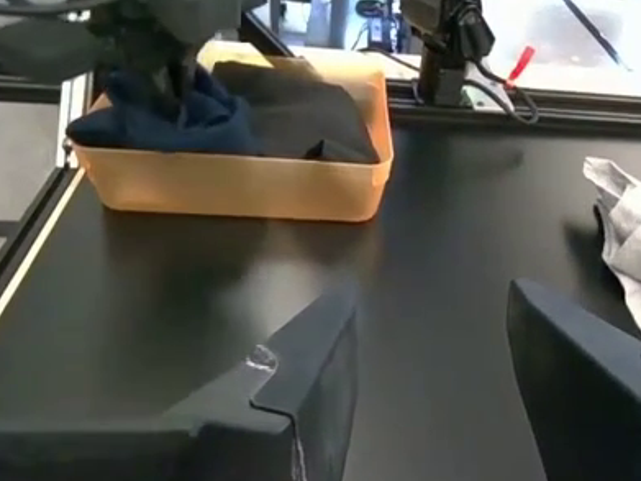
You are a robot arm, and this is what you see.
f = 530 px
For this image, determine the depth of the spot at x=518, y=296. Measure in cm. Roughly 9.7cm.
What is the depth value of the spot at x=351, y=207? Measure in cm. The camera is 45.9cm from the spot at x=351, y=207.
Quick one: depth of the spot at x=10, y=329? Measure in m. I'd estimate 0.387m.
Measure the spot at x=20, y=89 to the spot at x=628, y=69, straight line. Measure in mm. Around 3035mm, point to point.
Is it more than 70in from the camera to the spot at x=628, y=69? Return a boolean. True
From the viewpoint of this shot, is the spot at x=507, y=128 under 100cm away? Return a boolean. True
